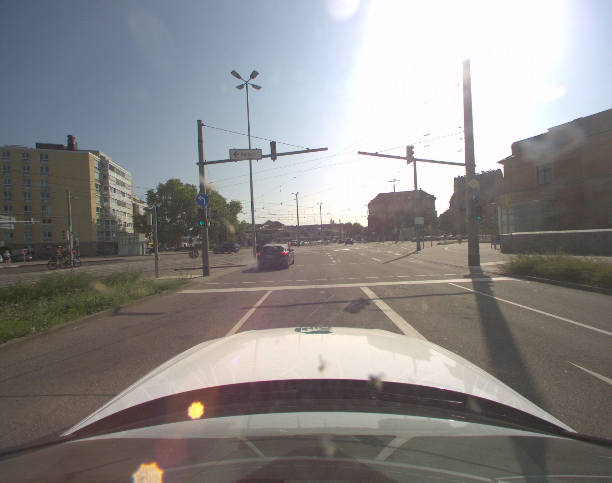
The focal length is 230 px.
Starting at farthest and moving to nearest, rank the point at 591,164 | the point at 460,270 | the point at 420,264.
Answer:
the point at 591,164
the point at 420,264
the point at 460,270

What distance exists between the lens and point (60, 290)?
6170 mm

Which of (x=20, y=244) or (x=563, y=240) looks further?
(x=20, y=244)

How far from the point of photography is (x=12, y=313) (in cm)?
412

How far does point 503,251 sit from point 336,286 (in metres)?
16.7

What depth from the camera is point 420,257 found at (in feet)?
59.7

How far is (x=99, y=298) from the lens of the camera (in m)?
5.39

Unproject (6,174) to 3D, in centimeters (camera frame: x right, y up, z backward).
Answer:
(-6188, 1322, -4658)

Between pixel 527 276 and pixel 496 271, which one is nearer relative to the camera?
pixel 527 276

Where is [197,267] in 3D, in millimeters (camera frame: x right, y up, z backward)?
(-7115, -1722, -14412)

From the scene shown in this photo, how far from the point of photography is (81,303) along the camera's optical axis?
5073mm

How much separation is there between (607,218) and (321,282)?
33.0 m

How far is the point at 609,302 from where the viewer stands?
16.9 feet

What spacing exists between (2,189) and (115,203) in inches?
687

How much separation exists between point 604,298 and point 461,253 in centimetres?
1414

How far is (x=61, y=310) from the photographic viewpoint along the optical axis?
4751 mm

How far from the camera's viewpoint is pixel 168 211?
64618 millimetres

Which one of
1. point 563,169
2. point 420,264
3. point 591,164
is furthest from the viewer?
point 563,169

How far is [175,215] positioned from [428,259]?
6200 cm

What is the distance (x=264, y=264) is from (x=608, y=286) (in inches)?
475

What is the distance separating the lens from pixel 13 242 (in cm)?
4659

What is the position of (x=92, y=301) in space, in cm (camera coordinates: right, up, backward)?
(-511, -144, -537)
